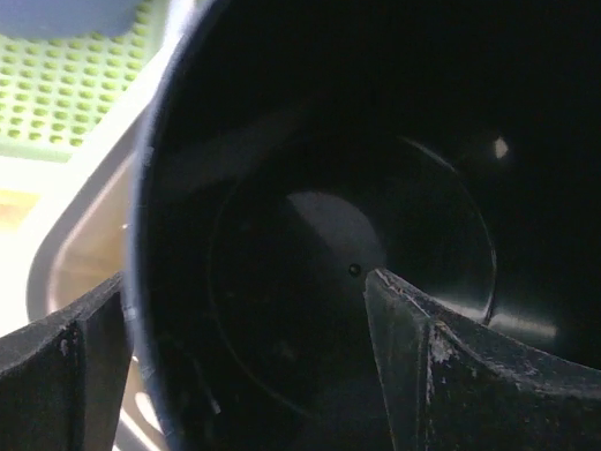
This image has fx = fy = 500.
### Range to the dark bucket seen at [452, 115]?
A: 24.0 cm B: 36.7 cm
A

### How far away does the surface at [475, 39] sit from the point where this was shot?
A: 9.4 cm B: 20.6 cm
B

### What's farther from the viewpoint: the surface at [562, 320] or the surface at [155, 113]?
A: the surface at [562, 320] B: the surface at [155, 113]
A

